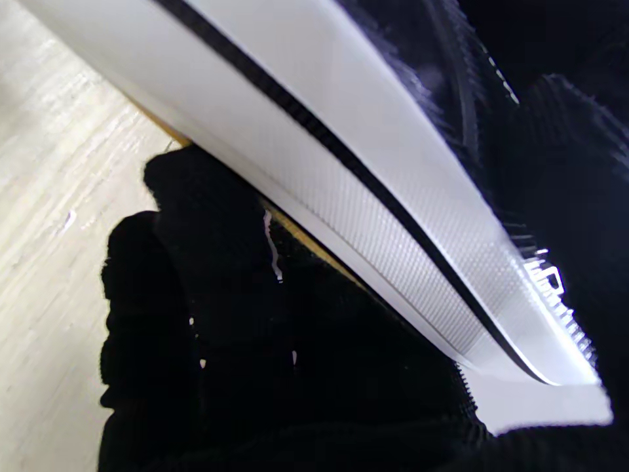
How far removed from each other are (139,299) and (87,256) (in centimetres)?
13.4

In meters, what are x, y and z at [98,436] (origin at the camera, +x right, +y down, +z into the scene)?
(-0.159, 0.147, 0.267)

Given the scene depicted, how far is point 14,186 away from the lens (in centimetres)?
15.2

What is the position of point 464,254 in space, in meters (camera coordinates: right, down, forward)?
(0.031, 0.004, 0.073)

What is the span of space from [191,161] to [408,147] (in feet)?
0.134

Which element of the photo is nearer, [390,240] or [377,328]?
[390,240]

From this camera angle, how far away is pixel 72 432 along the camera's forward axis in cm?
23.4

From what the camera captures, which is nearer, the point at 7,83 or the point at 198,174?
the point at 198,174

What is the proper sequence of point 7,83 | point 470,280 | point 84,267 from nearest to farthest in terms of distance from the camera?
point 470,280, point 7,83, point 84,267

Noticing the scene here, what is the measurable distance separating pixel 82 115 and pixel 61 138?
1.7cm

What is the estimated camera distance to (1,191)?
0.482 feet

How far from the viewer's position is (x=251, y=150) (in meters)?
0.063

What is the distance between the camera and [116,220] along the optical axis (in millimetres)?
227

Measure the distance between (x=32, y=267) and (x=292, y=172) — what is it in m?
0.170

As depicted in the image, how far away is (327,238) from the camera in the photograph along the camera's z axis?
72 mm

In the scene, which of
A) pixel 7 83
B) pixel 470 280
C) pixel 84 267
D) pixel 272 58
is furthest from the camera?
pixel 84 267

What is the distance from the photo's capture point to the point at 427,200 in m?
0.068

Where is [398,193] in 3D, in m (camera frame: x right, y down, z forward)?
(0.016, -0.008, 0.067)

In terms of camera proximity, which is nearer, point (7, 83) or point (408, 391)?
point (408, 391)

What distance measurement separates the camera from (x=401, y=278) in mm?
76

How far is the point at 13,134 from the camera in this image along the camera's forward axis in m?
0.146

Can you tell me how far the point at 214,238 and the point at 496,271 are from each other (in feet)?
0.197
